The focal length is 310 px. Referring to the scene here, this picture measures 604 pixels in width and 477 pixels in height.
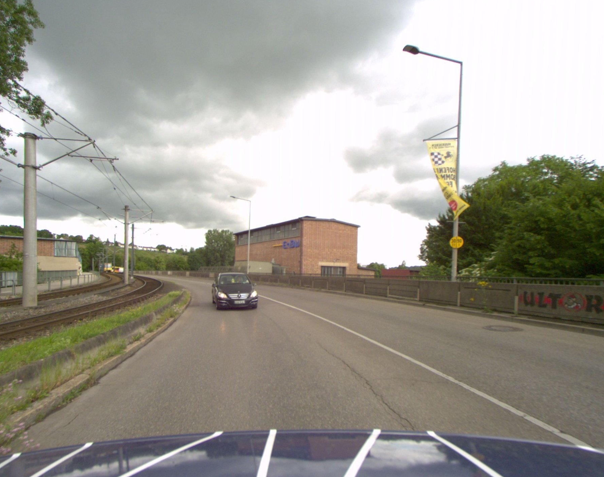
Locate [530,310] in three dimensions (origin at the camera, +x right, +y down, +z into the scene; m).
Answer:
(6.20, 2.03, 8.87)

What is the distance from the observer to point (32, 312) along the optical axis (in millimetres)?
10049

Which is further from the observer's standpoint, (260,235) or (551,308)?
(260,235)

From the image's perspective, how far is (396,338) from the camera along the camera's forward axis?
24.4ft

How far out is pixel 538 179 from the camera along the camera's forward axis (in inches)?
1069

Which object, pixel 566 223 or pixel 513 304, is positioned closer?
pixel 513 304

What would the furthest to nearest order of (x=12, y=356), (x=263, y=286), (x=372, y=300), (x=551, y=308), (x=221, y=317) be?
(x=263, y=286)
(x=372, y=300)
(x=221, y=317)
(x=551, y=308)
(x=12, y=356)

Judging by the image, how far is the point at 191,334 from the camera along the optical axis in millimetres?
8035

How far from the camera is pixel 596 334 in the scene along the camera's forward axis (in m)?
7.18

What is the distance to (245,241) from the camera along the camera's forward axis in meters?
58.3

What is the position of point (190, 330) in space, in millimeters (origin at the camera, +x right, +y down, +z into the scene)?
(-3357, 2728, 8563)

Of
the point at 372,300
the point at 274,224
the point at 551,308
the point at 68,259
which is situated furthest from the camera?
the point at 274,224

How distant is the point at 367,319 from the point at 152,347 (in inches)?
272

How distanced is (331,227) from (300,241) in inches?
219

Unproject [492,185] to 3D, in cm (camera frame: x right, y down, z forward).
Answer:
(1414, -379, 2531)

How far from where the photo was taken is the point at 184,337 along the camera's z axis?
759 centimetres

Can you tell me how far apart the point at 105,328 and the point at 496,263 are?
17.4 metres

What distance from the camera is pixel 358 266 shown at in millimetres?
49190

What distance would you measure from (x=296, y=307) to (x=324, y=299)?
3738 millimetres

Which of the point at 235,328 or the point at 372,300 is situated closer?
the point at 235,328

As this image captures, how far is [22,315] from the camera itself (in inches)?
374

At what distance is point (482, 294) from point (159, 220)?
2513 cm

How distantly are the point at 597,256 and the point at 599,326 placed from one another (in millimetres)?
6941
